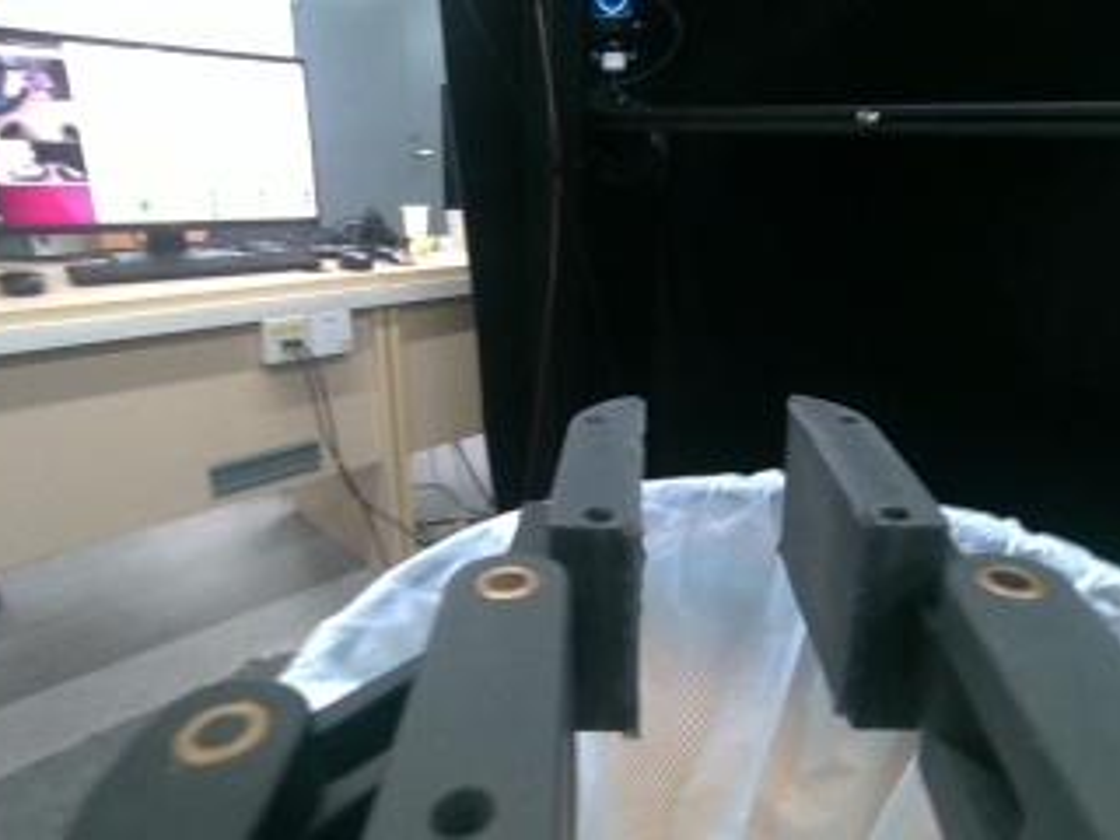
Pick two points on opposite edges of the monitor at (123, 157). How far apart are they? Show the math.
Actual span ≈ 35.5 cm
Endpoints: (116, 228), (135, 44)
Span in pixels = √((135 - 116)² + (228 - 44)²) = 185 px
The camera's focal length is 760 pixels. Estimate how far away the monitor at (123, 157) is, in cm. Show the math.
Distance = focal length · actual span / span in pixels = 760 · 35.5 / 185 = 145.8 cm
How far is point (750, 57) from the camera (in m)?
1.219
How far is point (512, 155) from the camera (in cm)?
136.5
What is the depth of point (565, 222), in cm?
141.5
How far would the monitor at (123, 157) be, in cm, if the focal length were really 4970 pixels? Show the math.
Distance = focal length · actual span / span in pixels = 4970 · 35.5 / 185 = 953.7 cm
